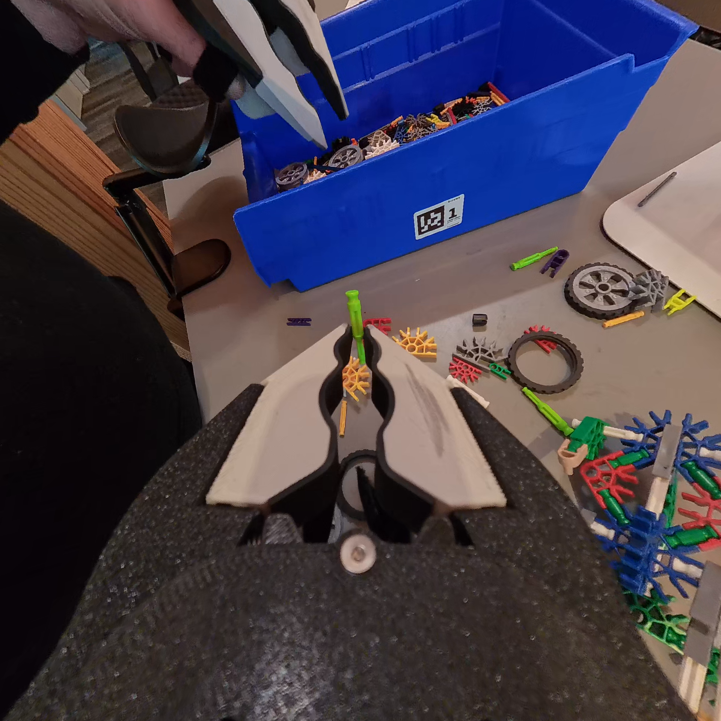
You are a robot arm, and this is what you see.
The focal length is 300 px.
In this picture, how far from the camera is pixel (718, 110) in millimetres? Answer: 262 mm
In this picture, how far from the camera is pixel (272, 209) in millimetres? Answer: 194 mm
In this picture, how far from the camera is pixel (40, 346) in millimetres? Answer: 168 mm
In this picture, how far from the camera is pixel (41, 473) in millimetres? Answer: 152 mm
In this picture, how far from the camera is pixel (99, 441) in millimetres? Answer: 182 mm
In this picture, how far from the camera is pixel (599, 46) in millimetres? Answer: 212 mm
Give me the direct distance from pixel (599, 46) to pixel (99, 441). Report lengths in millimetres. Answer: 422 mm
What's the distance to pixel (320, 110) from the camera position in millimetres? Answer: 319 mm
